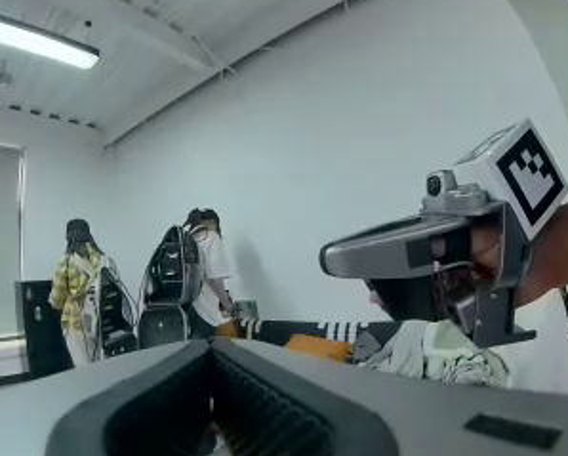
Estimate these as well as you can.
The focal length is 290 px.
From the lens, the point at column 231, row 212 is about 2.17m away.
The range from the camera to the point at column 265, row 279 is 2.04m.
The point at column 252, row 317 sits 2.04m from the camera.
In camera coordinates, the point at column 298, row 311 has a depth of 1.93m.
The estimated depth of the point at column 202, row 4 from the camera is 1.52m.
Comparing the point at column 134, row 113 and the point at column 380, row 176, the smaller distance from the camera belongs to the point at column 380, row 176.
